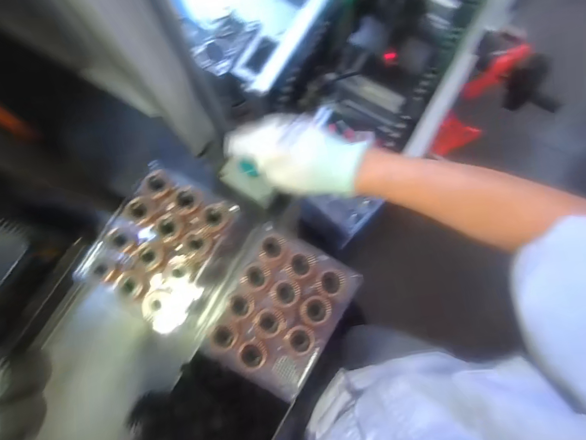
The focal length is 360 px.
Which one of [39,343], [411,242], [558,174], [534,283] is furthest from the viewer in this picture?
[558,174]

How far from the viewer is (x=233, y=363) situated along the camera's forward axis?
1.547ft

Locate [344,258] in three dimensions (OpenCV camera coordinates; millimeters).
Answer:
(162, 120, 1107)

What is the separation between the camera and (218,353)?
1.578 feet

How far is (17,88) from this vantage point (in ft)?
2.412

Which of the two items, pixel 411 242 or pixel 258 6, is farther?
pixel 258 6

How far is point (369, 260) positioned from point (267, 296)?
0.645 m

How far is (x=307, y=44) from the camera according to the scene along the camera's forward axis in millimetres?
576

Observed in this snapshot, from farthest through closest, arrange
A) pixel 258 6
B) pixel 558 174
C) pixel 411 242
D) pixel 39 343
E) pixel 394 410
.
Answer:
pixel 558 174
pixel 258 6
pixel 411 242
pixel 39 343
pixel 394 410

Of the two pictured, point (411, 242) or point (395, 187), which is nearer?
point (395, 187)

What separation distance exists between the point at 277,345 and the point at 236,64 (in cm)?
46.0

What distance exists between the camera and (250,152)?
1.384 ft

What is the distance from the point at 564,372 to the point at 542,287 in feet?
0.221

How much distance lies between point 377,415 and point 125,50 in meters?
0.418

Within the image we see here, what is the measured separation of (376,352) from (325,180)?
410mm

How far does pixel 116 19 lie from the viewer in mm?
268

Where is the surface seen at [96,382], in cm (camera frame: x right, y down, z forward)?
(-30.3, 25.1, 54.8)

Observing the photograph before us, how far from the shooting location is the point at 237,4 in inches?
44.29

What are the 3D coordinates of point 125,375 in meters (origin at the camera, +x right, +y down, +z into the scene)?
(-0.261, 0.243, 0.554)

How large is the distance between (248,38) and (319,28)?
0.130 meters

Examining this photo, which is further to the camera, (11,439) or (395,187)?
(11,439)

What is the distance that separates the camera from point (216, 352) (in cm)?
48.0

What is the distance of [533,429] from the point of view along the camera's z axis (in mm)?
209
